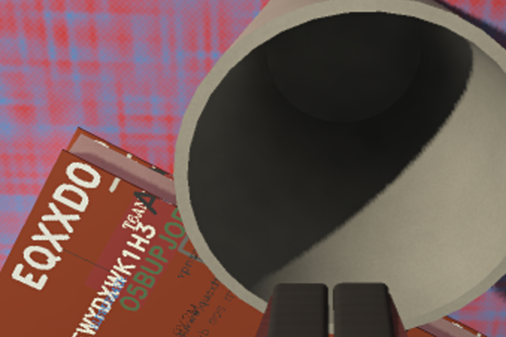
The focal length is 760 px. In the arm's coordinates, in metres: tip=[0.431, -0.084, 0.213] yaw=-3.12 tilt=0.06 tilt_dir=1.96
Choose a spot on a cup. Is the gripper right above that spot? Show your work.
Cup: pixel (363, 148)
Going straight down, the gripper lands at: (318, 39)
Gap right in the image ≈ 0.013 m
Gap up in the image ≈ -0.031 m
Image right, in the arm's axes = (cos(yaw), sin(yaw)) = (cos(-3.12), sin(-3.12)) = (-1.000, -0.022)
Image up, in the arm's axes = (-sin(yaw), cos(yaw)) = (0.022, -1.000)
Move = gap right * image right + gap up * image up = 0.013 * (-1.000, -0.022) + (-0.031) * (0.022, -1.000) = (-0.014, 0.031) m
Target = tip + move = (0.431, -0.084) + (-0.014, 0.031) = (0.417, -0.053) m
Distance to move = sqrt((-0.014)^2 + 0.031^2) = 0.034 m
Lined up (within 0.02 m)? 0.034 >= 0.02, so no
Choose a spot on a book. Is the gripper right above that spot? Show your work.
Book: pixel (145, 336)
Going straight down, the gripper lands at: (318, 39)
Gap right in the image ≈ -0.068 m
Gap up in the image ≈ -0.110 m
Image right, in the arm's axes = (cos(yaw), sin(yaw)) = (cos(-3.12), sin(-3.12)) = (-1.000, -0.022)
Image up, in the arm's axes = (-sin(yaw), cos(yaw)) = (0.022, -1.000)
Move = gap right * image right + gap up * image up = -0.068 * (-1.000, -0.022) + (-0.110) * (0.022, -1.000) = (0.066, 0.111) m
Target = tip + move = (0.431, -0.084) + (0.066, 0.111) = (0.497, 0.027) m
Distance to move = sqrt(0.066^2 + 0.111^2) = 0.129 m
Lined up (within 0.02 m)? 0.129 >= 0.02, so no
